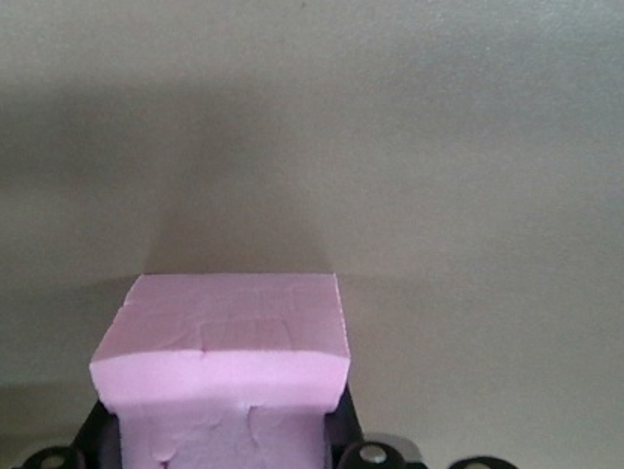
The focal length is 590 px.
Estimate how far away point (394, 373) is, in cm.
19.4
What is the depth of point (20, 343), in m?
0.195
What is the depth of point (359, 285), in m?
0.187
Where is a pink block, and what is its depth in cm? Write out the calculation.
Position in the image: (220, 370)
Edges: (115, 412), (324, 412)
Size in the image = 324 - 115 = 209 px
Actual size: about 4.9 cm
Distance from the camera = focal length * actual size / size in the image = 590 * 4.9 / 209 = 13.8 cm
